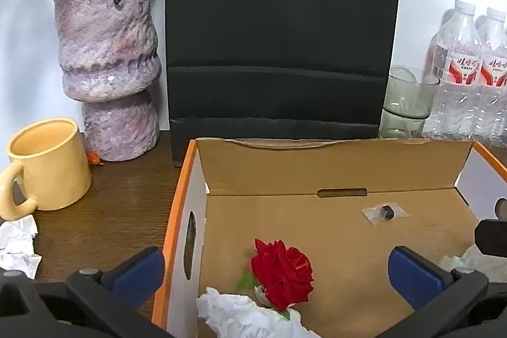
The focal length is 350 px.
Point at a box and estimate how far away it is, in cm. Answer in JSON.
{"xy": [306, 195], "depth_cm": 39.7}
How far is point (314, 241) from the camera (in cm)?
33.9
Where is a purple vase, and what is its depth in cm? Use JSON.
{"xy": [110, 63], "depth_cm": 35.7}
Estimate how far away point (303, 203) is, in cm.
38.6
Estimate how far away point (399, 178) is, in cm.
39.9
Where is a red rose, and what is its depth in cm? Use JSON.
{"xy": [282, 271], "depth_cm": 24.6}
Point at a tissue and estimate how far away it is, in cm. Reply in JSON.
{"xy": [10, 246], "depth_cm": 27.5}
